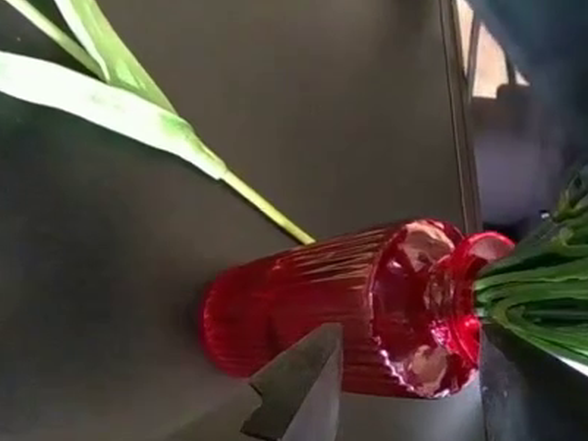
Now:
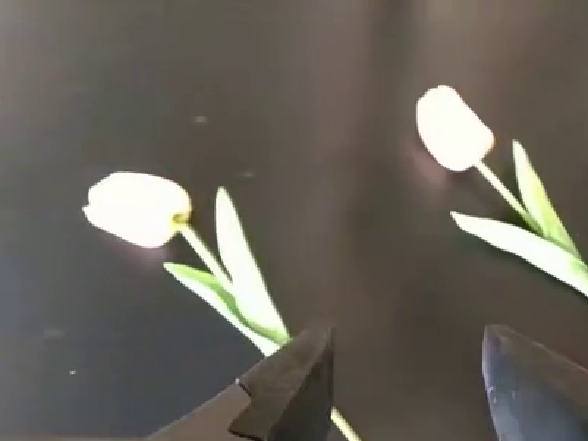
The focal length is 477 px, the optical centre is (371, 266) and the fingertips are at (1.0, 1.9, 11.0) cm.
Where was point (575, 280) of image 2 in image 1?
[173, 144]
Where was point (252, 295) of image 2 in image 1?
out of view
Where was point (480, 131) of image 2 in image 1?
out of view
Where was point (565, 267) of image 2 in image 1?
[151, 126]
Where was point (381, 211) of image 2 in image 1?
out of view
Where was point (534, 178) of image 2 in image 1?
out of view
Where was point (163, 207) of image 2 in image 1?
out of view
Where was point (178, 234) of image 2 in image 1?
out of view
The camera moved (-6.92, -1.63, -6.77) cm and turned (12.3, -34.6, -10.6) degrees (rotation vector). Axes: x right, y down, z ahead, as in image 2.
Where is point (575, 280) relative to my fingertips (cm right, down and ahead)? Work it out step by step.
Same point in image 1: (173, 144)
Lens distortion: small
Without the rotation = (173, 144) rotated by (-12.3, 34.6, 10.6) degrees = (488, 249)
Shift in x = 488 − 575 = -87 px
Pixels from centre = 488 − 371 = 117 px
Depth = (focal length × move right − pixels from centre × move ahead) ÷ shift = (477 × (-6.92) − 117 × (-6.77)) ÷ (-87) = (-3300.84 − (-792.09)) ÷ (-87) = -2508.75 ÷ (-87) = 28.8 cm
Right of the camera = (x − centre x) × depth ÷ focal length = (575 − 371) × 28.8 ÷ 477 = 12.3 cm
Down from the camera = (y − centre y) × depth ÷ focal length = (280 − 266) × 28.8 ÷ 477 = 0.8 cm
From the fingertips = (right, down, depth) − fingertips = (12.3, 0.8, 28.8) − (1.0, 1.9, 11.0) = (11.3, -1.1, 17.8) cm
Between the fingers? no
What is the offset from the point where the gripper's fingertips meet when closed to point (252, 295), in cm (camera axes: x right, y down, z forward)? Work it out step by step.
Same point in image 1: out of view, so can't triangulate
Depth by eye ≈ 24.4 cm
Right of the camera = (x − centre x) × depth ÷ focal length = (252 − 371) × 24.4 ÷ 477 = -6.1 cm
Down from the camera = (y − centre y) × depth ÷ focal length = (295 − 266) × 24.4 ÷ 477 = 1.5 cm
From the fingertips = (right, down, depth) − fingertips = (-6.1, 1.5, 24.4) − (1.0, 1.9, 11.0) = (-7.1, -0.4, 13.4) cm
Between the fingers? no
